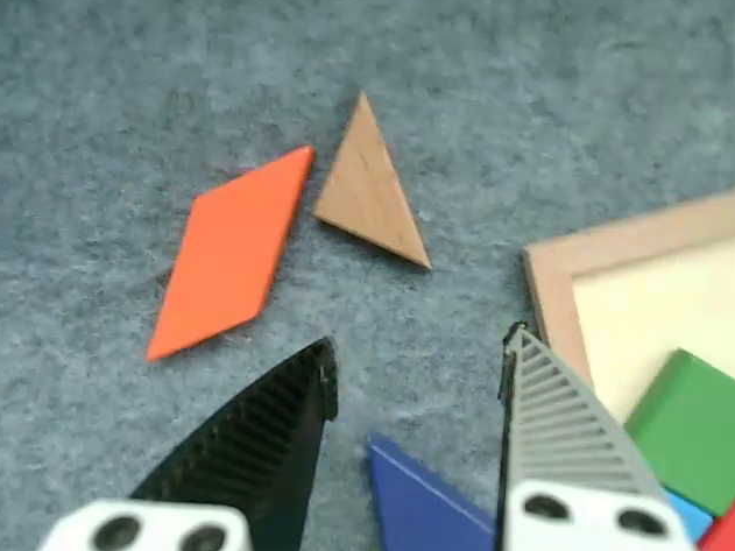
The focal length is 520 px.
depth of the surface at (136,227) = 151 mm
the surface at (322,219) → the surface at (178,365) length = 61 mm
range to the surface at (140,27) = 142 mm
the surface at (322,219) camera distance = 150 mm
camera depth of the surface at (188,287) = 144 mm
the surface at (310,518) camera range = 164 mm
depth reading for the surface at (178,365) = 157 mm
